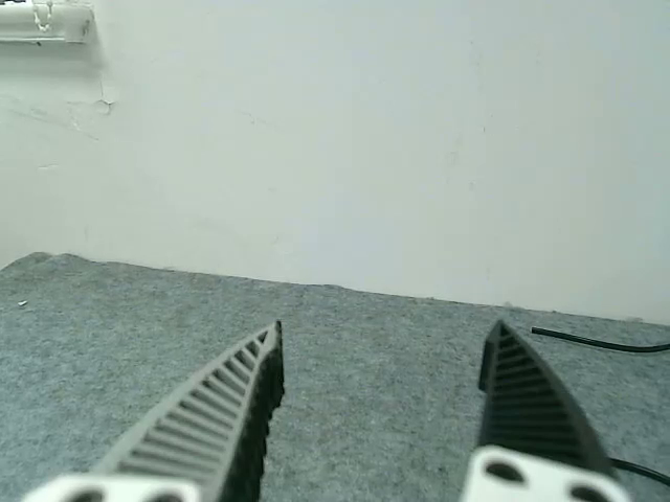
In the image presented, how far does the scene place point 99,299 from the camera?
1.579 ft

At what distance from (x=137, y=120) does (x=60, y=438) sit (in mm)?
302

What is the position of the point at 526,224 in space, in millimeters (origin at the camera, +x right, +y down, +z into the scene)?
(185, -26, 454)

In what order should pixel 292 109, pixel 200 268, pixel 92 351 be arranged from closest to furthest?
pixel 92 351, pixel 292 109, pixel 200 268

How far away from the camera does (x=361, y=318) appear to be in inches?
18.13

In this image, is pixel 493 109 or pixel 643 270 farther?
pixel 643 270

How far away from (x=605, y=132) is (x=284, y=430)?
1.185 feet

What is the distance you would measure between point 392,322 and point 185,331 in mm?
193

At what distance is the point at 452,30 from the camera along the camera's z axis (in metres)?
0.397

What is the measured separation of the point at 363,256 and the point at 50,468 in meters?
0.318

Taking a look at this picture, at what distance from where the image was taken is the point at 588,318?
470 mm

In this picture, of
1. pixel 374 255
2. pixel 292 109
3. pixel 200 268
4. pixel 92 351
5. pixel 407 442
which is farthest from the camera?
pixel 200 268

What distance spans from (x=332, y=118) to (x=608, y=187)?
0.848 feet

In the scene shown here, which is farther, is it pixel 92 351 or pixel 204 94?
pixel 204 94

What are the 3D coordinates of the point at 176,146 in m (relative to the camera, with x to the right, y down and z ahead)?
(-0.159, -0.106, 0.481)

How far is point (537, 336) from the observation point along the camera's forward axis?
1.449 ft

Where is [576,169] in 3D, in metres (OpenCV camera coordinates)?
(0.219, -0.073, 0.427)

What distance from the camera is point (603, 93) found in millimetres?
398

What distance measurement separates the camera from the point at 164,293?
19.49 inches

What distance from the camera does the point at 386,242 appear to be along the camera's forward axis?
1.594ft

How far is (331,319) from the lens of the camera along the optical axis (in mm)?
457

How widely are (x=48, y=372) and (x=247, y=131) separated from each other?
0.890 feet

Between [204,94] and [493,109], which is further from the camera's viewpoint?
[204,94]
